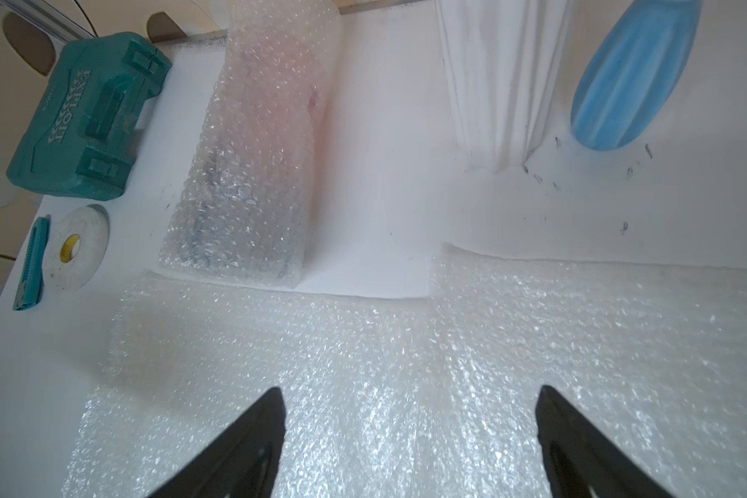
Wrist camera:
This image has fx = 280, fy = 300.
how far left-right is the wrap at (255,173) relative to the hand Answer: left: 5.3 inches
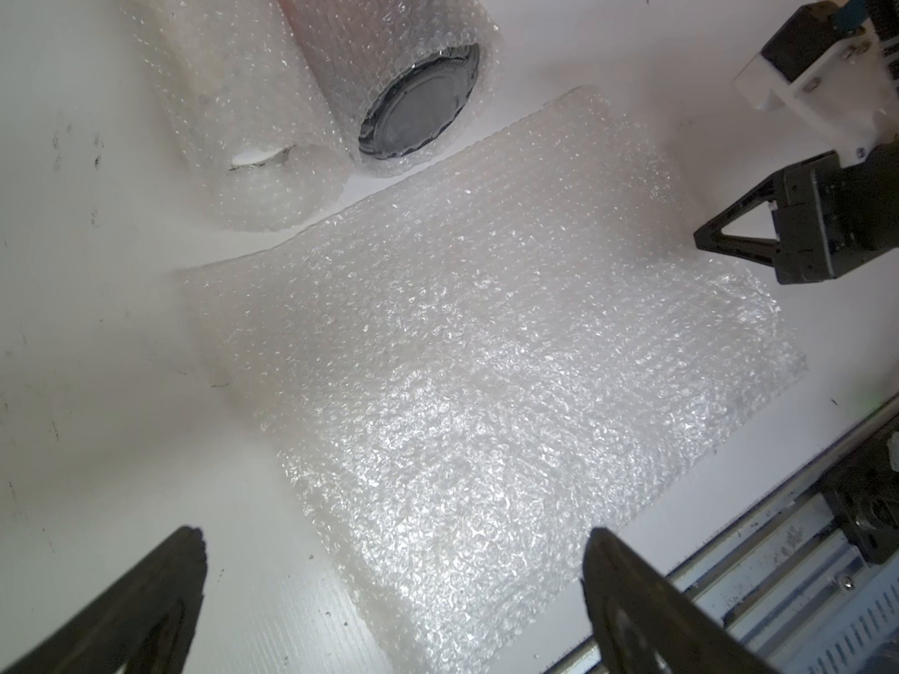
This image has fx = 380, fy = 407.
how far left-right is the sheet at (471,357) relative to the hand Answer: right: 2.3 inches
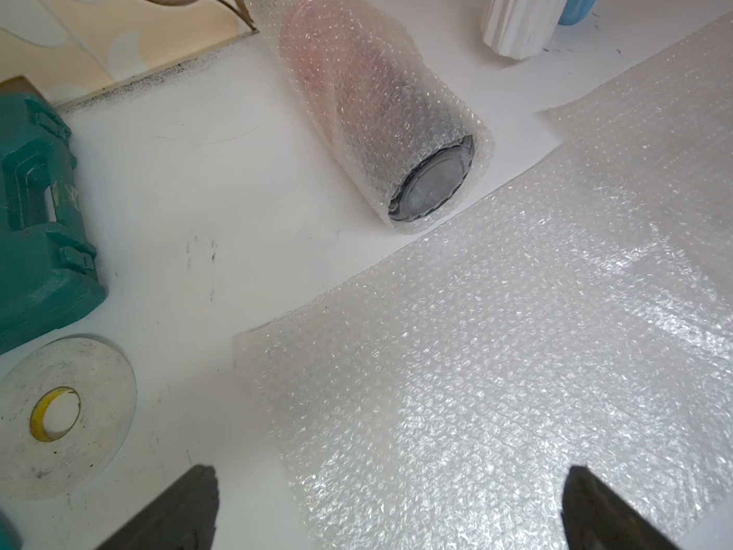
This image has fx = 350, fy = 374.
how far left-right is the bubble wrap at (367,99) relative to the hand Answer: left: 0.7 inches
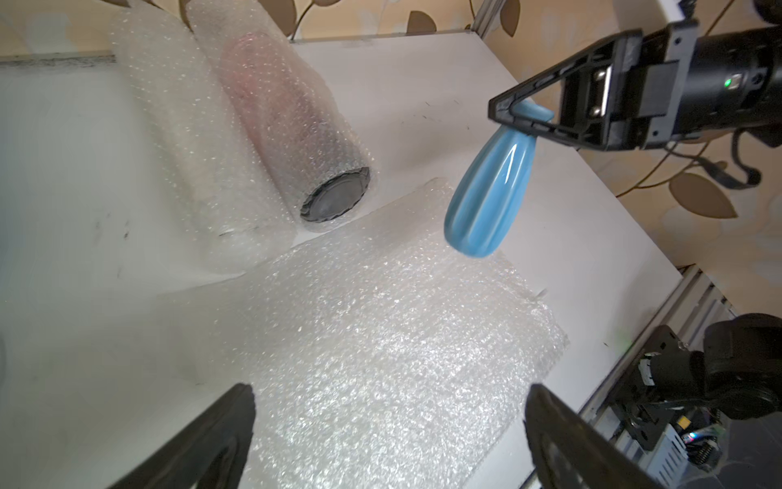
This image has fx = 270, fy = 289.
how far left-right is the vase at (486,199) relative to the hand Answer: right: 3.2 inches
